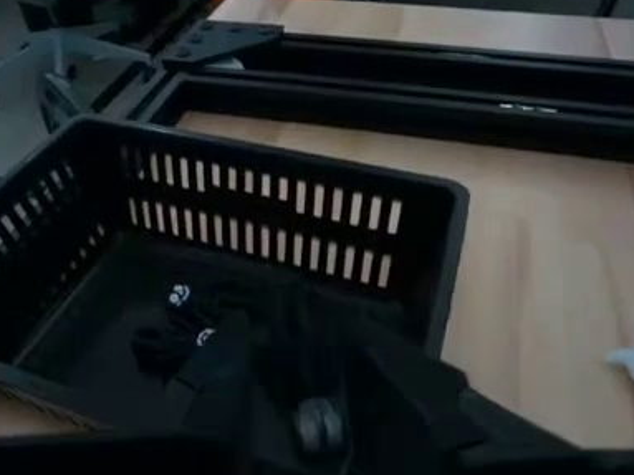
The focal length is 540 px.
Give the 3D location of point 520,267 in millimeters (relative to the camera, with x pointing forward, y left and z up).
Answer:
(226, -83, -12)

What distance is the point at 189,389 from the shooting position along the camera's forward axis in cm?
7.0

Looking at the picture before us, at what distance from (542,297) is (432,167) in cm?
8.9

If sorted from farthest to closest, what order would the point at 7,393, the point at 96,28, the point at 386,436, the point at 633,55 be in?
the point at 96,28 > the point at 633,55 > the point at 7,393 > the point at 386,436

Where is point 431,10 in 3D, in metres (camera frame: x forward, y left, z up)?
(0.414, -0.085, 0.171)

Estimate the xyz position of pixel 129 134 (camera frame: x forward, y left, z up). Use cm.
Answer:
(20.7, 7.4, 4.1)

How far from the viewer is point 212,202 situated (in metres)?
0.21

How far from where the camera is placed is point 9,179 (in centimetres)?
18.3

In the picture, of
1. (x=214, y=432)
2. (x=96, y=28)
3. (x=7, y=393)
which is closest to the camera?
(x=214, y=432)

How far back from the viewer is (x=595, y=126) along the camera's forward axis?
0.888ft

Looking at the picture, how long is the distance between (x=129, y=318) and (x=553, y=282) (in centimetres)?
16.9

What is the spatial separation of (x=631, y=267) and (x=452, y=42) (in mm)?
213

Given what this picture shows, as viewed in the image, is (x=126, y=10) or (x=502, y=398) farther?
(x=126, y=10)

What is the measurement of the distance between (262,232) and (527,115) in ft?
0.49

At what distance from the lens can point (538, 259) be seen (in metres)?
0.23

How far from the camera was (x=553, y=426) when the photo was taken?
17.6 centimetres

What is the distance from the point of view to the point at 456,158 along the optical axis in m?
0.28

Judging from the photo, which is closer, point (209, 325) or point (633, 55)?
point (209, 325)

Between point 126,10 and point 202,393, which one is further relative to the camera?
point 126,10

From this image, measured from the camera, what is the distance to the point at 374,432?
8.7cm

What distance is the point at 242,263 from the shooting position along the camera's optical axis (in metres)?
0.22

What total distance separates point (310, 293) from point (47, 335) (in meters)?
0.10

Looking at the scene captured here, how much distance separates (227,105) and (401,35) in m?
0.15
